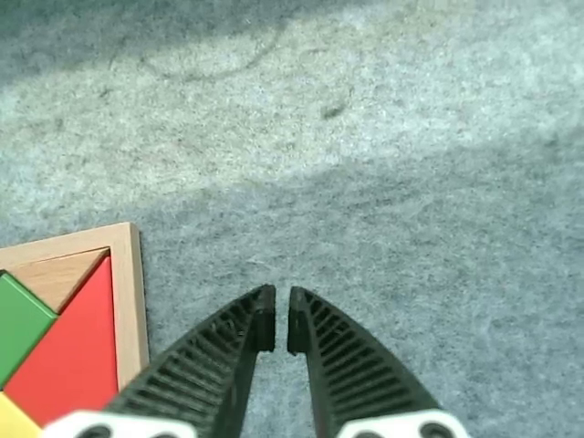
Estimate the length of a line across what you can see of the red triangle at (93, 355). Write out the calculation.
Actual span ≈ 3.5 cm
Edges: (53, 324), (116, 373)
Apparent span = √((116 − 53)² + (373 − 324)²) = 80 px
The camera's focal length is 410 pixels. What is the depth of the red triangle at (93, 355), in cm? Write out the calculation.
Distance = focal length × actual span / apparent span = 410 × 3.5 / 80 = 17.9 cm
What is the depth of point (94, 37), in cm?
22.8
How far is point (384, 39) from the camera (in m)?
0.211
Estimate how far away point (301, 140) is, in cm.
19.7
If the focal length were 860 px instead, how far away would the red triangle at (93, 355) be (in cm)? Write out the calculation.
Distance = focal length × actual span / apparent span = 860 × 3.5 / 80 = 37.6 cm
